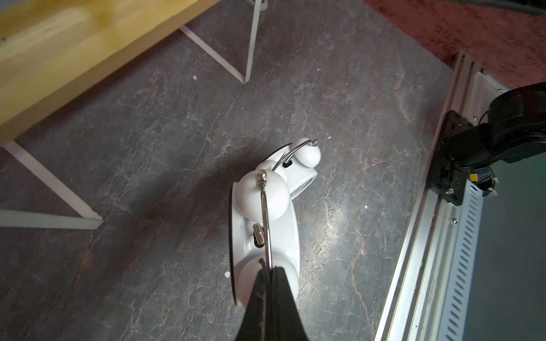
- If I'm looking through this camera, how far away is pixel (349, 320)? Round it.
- Approx. 26 cm
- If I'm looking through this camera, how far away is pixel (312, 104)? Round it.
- Approx. 36 cm
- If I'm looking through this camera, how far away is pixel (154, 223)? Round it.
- Approx. 24 cm
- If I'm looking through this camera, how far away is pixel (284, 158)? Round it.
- Approx. 19 cm
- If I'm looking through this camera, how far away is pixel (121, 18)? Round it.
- Approx. 14 cm
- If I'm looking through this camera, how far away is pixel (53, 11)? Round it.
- Approx. 13 cm
